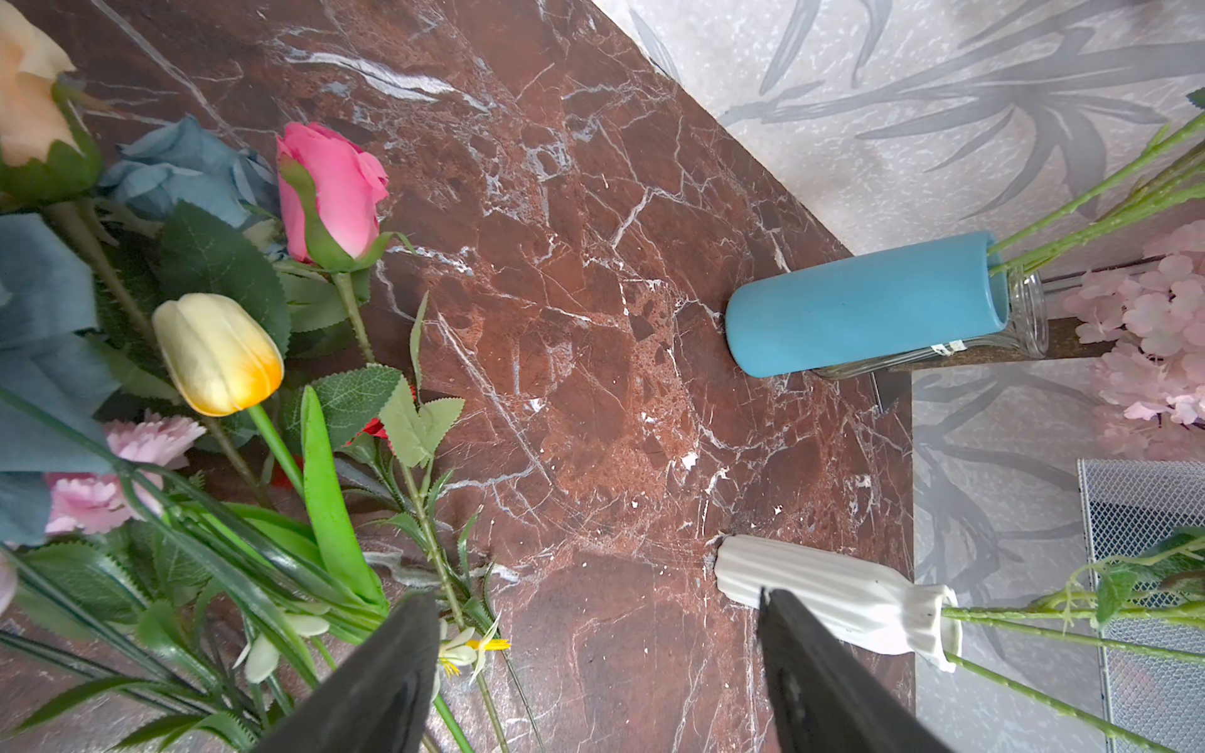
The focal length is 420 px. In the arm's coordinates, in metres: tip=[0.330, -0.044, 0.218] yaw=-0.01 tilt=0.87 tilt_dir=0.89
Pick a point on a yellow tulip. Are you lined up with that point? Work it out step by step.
Yellow tulip: pixel (214, 352)
Going straight down, the gripper lands at: (416, 522)
Gap right in the image ≈ -0.086 m
Gap up in the image ≈ 0.068 m
Image right, in the arm's axes = (cos(yaw), sin(yaw)) = (cos(-0.01), sin(-0.01)) = (1.000, -0.010)
Image up, in the arm's axes = (-sin(yaw), cos(yaw)) = (0.010, 1.000)
Move = gap right · image right + gap up · image up = -0.086 · (1.000, -0.010) + 0.068 · (0.010, 1.000) = (-0.085, 0.069) m
New position = tip + move = (0.330, -0.044) + (-0.085, 0.069) = (0.245, 0.025) m
Length of the move = √((-0.085)² + 0.069²) = 0.109 m
Lined up (within 0.02 m)? 0.109 ≥ 0.02, so no
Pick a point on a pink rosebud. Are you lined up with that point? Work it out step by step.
Pink rosebud: pixel (334, 189)
Going straight down, the gripper lands at: (416, 522)
Gap right in the image ≈ -0.054 m
Gap up in the image ≈ 0.140 m
Image right, in the arm's axes = (cos(yaw), sin(yaw)) = (cos(-0.01), sin(-0.01)) = (1.000, -0.010)
Image up, in the arm's axes = (-sin(yaw), cos(yaw)) = (0.010, 1.000)
Move = gap right · image right + gap up · image up = -0.054 · (1.000, -0.010) + 0.140 · (0.010, 1.000) = (-0.053, 0.141) m
New position = tip + move = (0.330, -0.044) + (-0.053, 0.141) = (0.277, 0.097) m
Length of the move = √((-0.053)² + 0.141²) = 0.151 m
Lined up (within 0.02 m)? 0.151 ≥ 0.02, so no
